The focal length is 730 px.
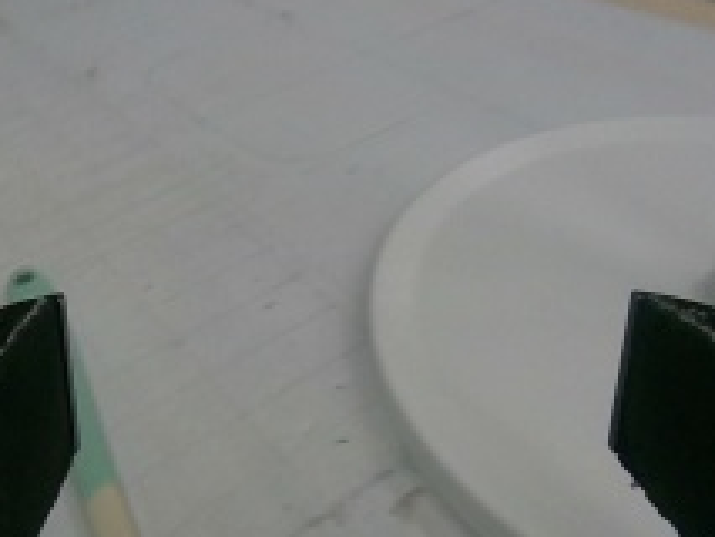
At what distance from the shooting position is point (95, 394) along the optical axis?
207mm

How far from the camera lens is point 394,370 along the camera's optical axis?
0.648 feet

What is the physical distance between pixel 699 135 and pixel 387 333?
15.3cm

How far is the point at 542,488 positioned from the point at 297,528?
0.058m

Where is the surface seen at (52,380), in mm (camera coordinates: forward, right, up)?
(89, -39, -14)

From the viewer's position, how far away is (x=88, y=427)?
196 millimetres

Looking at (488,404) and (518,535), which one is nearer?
(518,535)

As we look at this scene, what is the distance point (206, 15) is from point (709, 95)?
0.908ft

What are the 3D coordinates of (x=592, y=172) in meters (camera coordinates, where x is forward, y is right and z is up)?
(0.269, 0.081, 0.033)

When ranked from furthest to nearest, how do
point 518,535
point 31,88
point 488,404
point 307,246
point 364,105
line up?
1. point 31,88
2. point 364,105
3. point 307,246
4. point 488,404
5. point 518,535

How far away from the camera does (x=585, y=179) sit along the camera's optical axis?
0.266 metres

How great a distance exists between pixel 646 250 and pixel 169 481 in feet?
0.517

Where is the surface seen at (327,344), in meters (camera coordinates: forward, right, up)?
(0.221, -0.010, -0.023)

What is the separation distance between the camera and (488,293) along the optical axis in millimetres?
221

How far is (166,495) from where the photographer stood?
7.08 inches

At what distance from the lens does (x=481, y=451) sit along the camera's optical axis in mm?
176

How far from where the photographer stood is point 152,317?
233 millimetres

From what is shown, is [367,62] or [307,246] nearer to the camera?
[307,246]

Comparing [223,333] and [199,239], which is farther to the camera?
[199,239]

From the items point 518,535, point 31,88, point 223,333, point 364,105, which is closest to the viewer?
point 518,535

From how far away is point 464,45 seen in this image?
38.7 centimetres

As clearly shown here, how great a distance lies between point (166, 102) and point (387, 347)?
0.687ft
